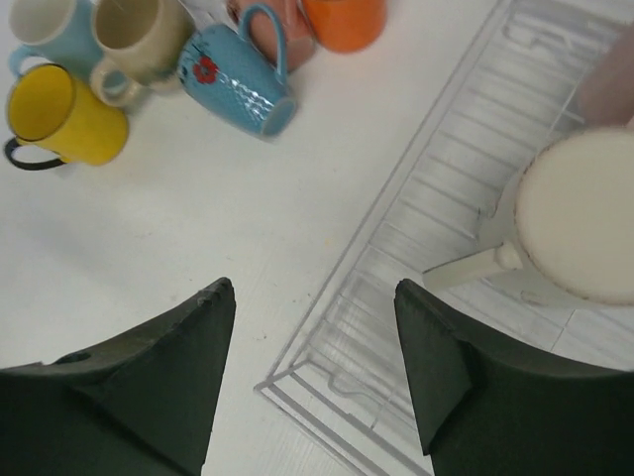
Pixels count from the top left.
fingertip plane to the white mug at (x=556, y=243) - 51 mm.
fingertip plane to the floral mug at (x=228, y=76) - 275 mm.
fingertip plane to the orange mug at (x=347, y=25) - 324 mm.
fingertip plane to the red flower - 282 mm.
fingertip plane to the beige mug at (x=157, y=32) - 323 mm.
the red flower L-R distance from jaws - Left: 109 mm.
fingertip-to-orange mug at (x=347, y=25) lateral offset - Right: 29 mm.
required lateral move for the floral mug at (x=228, y=76) - Left.
